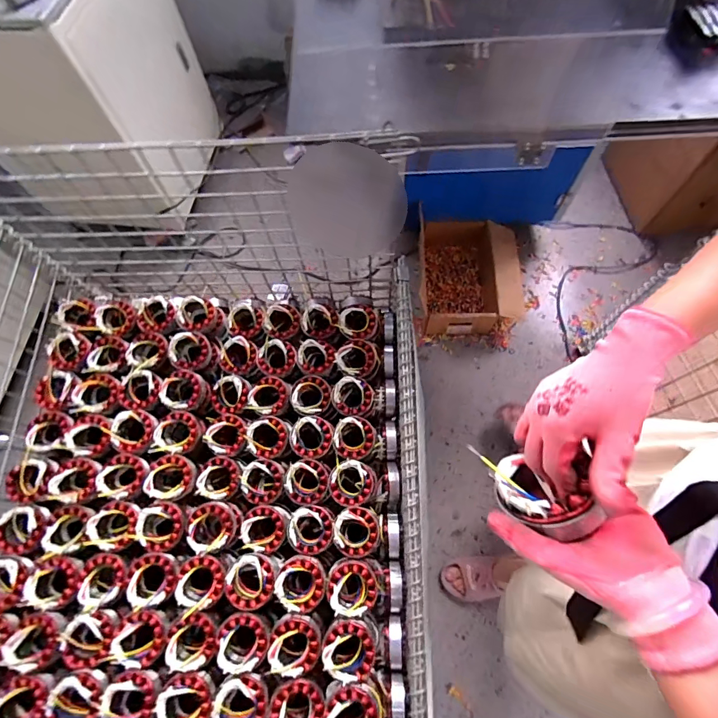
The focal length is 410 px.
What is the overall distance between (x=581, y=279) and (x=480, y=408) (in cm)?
59.3

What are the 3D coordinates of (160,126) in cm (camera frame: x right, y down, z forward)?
(-56.8, -66.5, 117.2)

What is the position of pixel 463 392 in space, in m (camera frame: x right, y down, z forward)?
(0.335, 0.106, 1.312)

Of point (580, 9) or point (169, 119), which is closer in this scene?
point (580, 9)

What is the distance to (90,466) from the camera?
0.819 metres

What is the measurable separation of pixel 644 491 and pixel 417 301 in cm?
102.5

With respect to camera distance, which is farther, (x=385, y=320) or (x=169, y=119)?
(x=169, y=119)

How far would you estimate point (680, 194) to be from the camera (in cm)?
125.8

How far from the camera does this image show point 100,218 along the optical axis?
767 mm

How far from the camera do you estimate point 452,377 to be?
133.0 centimetres

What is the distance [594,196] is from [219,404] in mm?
1508

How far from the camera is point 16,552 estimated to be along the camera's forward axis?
0.762 metres

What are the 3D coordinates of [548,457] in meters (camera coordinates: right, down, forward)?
(0.155, 0.080, 0.335)

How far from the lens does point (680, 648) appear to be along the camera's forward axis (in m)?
0.264

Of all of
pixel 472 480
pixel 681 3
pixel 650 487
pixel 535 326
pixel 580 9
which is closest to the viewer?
pixel 650 487

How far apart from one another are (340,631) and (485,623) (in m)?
0.586

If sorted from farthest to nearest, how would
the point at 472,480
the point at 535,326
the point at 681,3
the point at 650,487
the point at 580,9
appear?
1. the point at 535,326
2. the point at 472,480
3. the point at 580,9
4. the point at 681,3
5. the point at 650,487

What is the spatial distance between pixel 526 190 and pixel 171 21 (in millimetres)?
1225

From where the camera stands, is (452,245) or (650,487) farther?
(452,245)

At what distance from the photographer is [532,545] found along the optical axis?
1.064 feet

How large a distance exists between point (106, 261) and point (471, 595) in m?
1.201

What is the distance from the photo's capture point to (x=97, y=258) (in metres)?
0.885

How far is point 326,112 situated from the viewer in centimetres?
95.5
